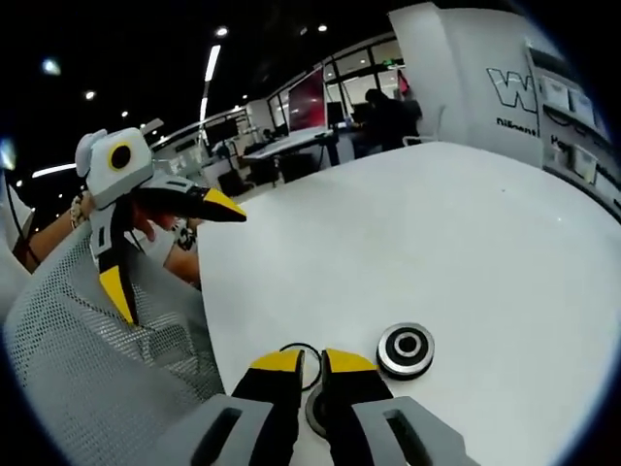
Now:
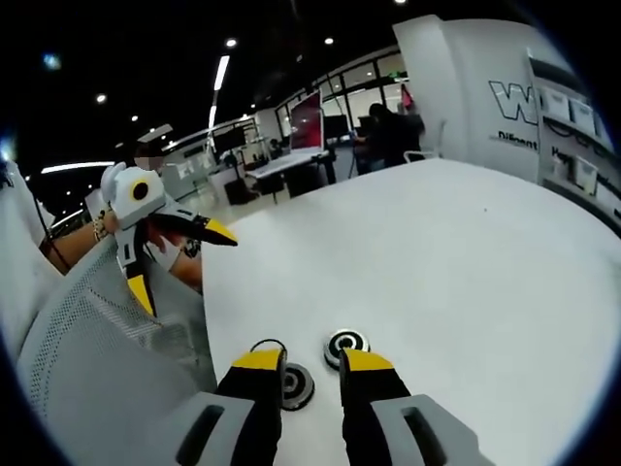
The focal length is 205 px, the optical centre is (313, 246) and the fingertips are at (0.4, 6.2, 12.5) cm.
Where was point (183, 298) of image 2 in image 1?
[179, 295]
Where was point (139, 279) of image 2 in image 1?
[114, 270]
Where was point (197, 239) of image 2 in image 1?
[193, 222]
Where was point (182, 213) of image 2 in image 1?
[174, 184]
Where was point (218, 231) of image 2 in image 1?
[221, 203]
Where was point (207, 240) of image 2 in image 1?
[206, 217]
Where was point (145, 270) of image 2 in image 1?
[124, 261]
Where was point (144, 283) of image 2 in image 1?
[119, 276]
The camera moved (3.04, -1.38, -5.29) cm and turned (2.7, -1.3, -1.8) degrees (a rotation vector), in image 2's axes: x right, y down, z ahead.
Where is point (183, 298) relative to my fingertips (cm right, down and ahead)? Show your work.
In image 1: (179, 295)
Lens distortion: too large to triangulate
Depth: about 26.4 cm
Right of the camera: about -19.9 cm
Down from the camera: about 8.0 cm
Offset = (right, down, depth) - fingertips = (-19.9, 8.0, 26.4) - (0.4, 6.2, 12.5) = (-20.3, 1.8, 13.9) cm
Between the fingers? no
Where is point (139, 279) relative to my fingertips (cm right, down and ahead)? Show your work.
In image 1: (114, 270)
Lens distortion: too large to triangulate
Depth: about 15.7 cm
Right of the camera: about -18.4 cm
Down from the camera: about 3.4 cm
Offset = (right, down, depth) - fingertips = (-18.4, 3.4, 15.7) - (0.4, 6.2, 12.5) = (-18.8, -2.8, 3.2) cm
Between the fingers? no
